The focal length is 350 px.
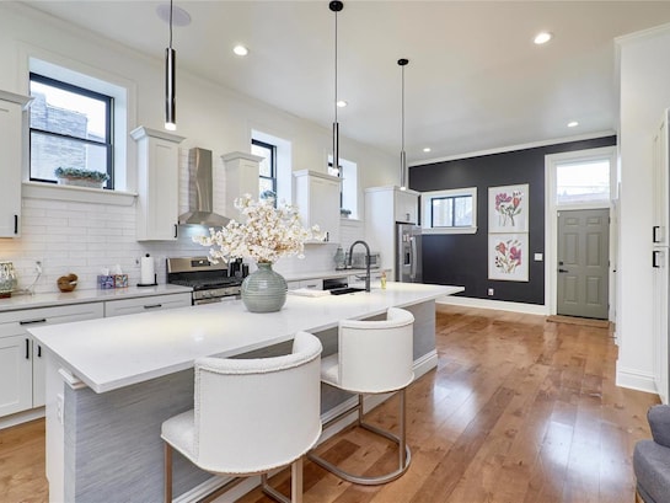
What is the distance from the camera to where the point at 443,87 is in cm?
414

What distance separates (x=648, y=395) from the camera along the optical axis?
2.90 metres

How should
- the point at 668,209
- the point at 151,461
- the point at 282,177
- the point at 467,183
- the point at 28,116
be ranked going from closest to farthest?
the point at 151,461 → the point at 668,209 → the point at 28,116 → the point at 282,177 → the point at 467,183

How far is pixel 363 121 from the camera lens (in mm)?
5304

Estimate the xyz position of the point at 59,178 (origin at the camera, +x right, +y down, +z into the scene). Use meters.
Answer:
(-2.42, -0.64, 3.17)

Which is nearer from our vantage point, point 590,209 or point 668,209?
point 668,209

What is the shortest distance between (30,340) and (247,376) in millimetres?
2310

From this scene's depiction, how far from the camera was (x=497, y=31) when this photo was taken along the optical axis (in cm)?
303

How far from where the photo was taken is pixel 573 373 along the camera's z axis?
3.43 m

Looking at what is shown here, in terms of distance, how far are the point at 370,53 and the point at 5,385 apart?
3.94 m

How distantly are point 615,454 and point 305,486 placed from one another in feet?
6.16

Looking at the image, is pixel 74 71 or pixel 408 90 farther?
pixel 408 90

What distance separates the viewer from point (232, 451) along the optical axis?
3.78ft

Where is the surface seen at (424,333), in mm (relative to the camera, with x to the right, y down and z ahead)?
(911, 830, 3507)

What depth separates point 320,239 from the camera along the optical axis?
207 cm

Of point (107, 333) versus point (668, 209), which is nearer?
point (107, 333)

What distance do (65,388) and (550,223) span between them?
6.75 m

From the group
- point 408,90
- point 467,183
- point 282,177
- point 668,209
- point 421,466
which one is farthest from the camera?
point 467,183

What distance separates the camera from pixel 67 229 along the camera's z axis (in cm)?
316

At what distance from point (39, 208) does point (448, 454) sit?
3.64m

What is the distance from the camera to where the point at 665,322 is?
248 cm

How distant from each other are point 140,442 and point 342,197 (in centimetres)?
531

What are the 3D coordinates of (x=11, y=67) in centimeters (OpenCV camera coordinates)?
(-255, -146, 286)
